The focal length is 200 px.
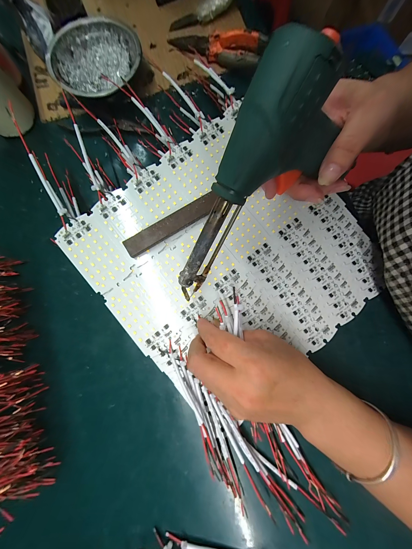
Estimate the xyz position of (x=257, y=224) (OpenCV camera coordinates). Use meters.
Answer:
(0.062, -0.059, 0.241)

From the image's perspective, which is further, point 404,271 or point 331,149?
point 404,271

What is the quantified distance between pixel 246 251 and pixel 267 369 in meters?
0.133

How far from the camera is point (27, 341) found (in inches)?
9.95

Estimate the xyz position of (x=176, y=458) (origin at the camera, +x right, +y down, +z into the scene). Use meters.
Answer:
(-0.034, 0.212, 0.231)

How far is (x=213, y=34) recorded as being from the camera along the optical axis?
0.293 metres

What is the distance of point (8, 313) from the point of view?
0.251 meters

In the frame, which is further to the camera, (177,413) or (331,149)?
(177,413)

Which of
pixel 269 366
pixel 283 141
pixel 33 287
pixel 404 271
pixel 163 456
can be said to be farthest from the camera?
pixel 33 287

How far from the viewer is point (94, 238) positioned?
231mm

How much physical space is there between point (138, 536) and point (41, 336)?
0.249 meters

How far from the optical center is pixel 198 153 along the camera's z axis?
246mm

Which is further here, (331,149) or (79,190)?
(79,190)

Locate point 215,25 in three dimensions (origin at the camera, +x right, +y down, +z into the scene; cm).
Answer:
(1.4, -36.4, 29.4)

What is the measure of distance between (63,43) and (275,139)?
1.228 ft

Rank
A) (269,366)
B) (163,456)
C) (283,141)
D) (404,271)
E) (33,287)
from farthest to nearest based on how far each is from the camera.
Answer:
(33,287) > (163,456) > (404,271) > (269,366) > (283,141)

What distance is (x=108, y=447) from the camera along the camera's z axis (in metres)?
0.233

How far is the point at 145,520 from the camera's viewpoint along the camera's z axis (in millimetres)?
221

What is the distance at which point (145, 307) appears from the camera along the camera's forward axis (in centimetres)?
22.8

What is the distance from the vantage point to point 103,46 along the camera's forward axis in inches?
11.66

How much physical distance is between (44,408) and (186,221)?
27.8cm

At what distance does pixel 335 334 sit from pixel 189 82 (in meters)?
0.420

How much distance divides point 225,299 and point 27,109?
0.396 metres
